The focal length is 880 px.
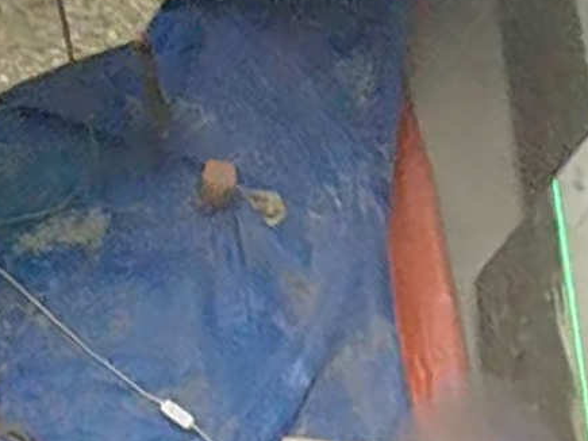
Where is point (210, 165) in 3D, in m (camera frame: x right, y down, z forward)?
(-0.157, -0.102, 1.614)

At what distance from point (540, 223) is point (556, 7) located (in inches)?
20.07

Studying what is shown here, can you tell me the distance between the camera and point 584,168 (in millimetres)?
1153

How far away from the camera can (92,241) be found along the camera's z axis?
1536 mm

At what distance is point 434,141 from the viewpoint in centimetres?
178.5

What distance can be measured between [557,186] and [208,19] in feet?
2.80

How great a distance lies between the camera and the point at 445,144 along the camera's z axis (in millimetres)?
1767

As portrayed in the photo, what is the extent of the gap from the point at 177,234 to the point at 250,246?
13.5 centimetres

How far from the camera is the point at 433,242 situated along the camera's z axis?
166.7cm

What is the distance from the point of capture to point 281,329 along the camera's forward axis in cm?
153.6

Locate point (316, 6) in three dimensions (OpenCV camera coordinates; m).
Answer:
(0.046, -0.451, 1.840)

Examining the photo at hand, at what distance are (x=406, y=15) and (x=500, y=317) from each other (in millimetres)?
721

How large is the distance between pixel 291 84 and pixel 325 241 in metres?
0.36

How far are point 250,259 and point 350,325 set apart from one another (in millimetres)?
218

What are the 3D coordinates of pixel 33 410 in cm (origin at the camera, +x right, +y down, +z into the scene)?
(-42.4, 30.8, 140.4)

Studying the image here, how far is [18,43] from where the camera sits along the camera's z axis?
124.0cm

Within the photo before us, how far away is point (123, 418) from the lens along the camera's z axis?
1424 millimetres

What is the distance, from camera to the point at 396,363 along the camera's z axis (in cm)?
150.6
